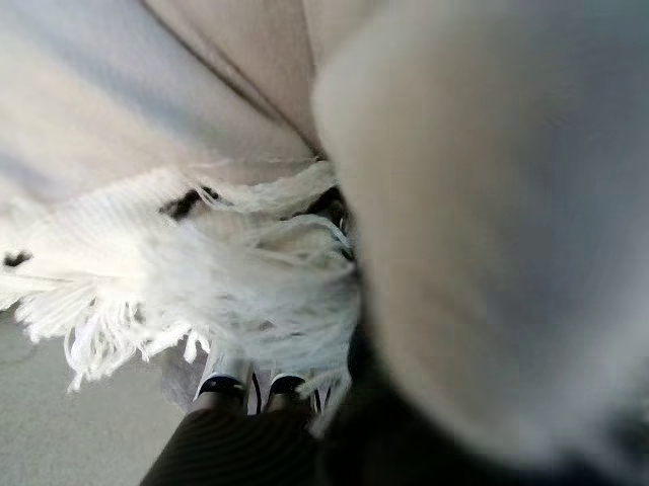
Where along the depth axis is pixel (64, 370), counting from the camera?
about 18.1 in
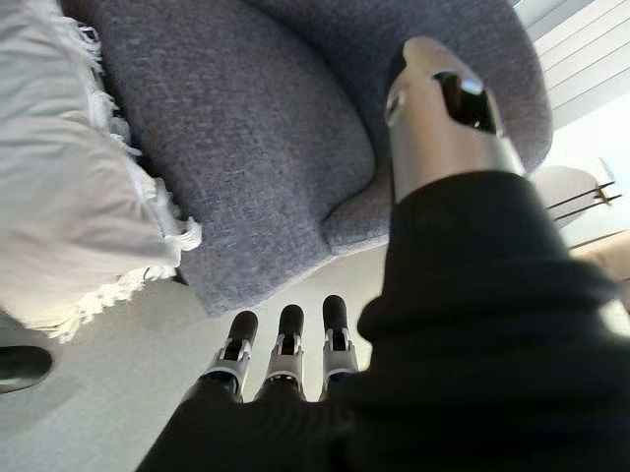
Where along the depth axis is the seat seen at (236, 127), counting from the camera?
about 17.2 in
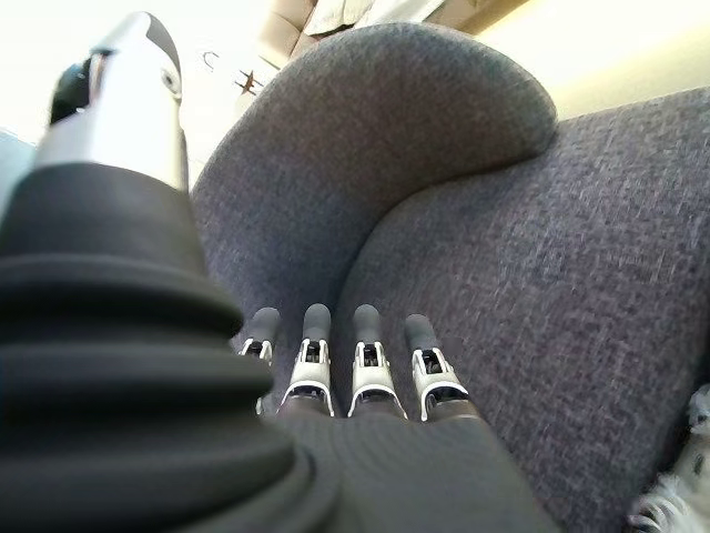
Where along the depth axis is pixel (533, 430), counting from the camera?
about 12.7 in
